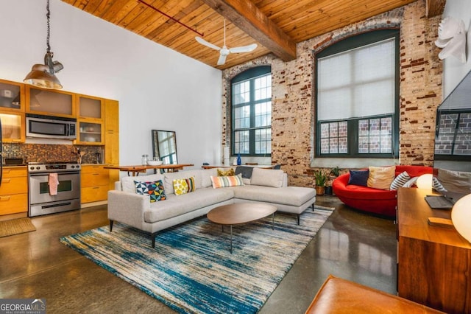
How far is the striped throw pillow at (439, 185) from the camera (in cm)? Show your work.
Edge pixels: (433, 176), (445, 191)
Physical span ≈ 18.6 cm
Span in the image = √((445 - 433)² + (191 - 176)²) = 19 px
Focal length ≈ 220 px
Distance from the camera = focal length × physical span / span in the image = 220 × 18.6 / 19 = 215.4 cm
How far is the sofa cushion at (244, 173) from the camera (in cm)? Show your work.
Edge pixels: (235, 172), (252, 172)
Physical span ≈ 38.0 cm
Span in the image = 252 - 235 = 17 px
Distance from the camera = focal length × physical span / span in the image = 220 × 38.0 / 17 = 491.8 cm
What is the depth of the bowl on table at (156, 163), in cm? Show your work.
Edge pixels: (147, 163), (162, 163)
Physical span ≈ 34.0 cm
Span in the image = 162 - 147 = 15 px
Distance from the camera = focal length × physical span / span in the image = 220 × 34.0 / 15 = 498.7 cm
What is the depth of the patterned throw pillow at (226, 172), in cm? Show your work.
Edge pixels: (217, 172), (235, 171)
Physical span ≈ 37.1 cm
Span in the image = √((235 - 217)² + (172 - 171)²) = 18 px
Distance from the camera = focal length × physical span / span in the image = 220 × 37.1 / 18 = 453.4 cm
